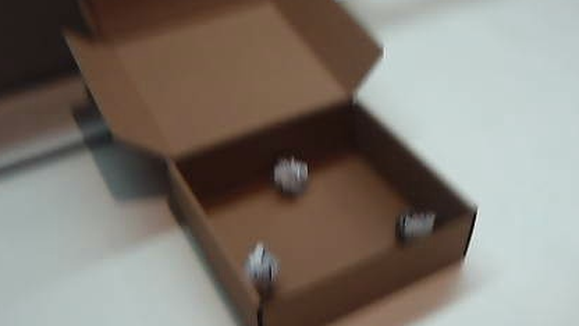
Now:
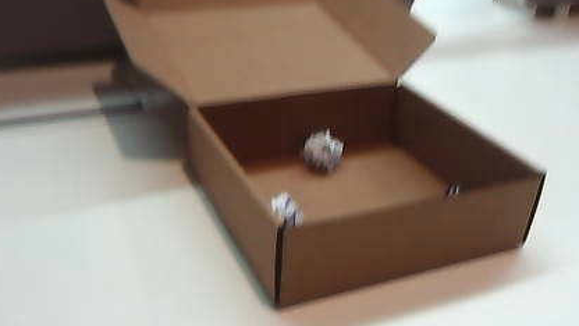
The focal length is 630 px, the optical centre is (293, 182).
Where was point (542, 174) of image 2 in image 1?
[474, 210]
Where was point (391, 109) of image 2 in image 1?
[349, 122]
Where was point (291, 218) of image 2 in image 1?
[267, 273]
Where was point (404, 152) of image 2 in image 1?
[363, 159]
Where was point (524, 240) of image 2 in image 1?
[464, 253]
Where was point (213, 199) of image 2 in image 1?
[200, 245]
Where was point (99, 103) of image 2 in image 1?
[82, 134]
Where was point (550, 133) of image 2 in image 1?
[495, 114]
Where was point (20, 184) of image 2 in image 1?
[30, 246]
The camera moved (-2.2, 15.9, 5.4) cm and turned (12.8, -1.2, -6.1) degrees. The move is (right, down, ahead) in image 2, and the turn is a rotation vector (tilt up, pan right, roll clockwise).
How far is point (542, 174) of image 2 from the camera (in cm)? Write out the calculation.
In image 1: (474, 210)
Lens distortion: small
Corrected for the turn = (474, 210) rotated by (-12.8, 1.2, 6.1) degrees = (484, 376)
Disparity in y = 376 - 174 = 202 px
Pixels from centre = 376 - 182 = 194 px
Depth = (focal length * move down - pixels from centre * move ahead) / disparity = (630 * 15.9 - 194 * 5.4) / 202 = (10017 - 1047.6) / 202 = 8969.4 / 202 = 44.4 cm
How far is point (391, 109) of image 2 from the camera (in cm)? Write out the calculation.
In image 1: (349, 122)
Lens distortion: small
Corrected for the turn = (349, 122) rotated by (-12.8, 1.2, 6.1) degrees = (361, 270)
Disparity in y = 270 - 109 = 161 px
Pixels from centre = 270 - 182 = 88 px
Depth = (focal length * move down - pixels from centre * move ahead) / disparity = (630 * 15.9 - 88 * 5.4) / 161 = (10017 - 475.2) / 161 = 9541.8 / 161 = 59.3 cm
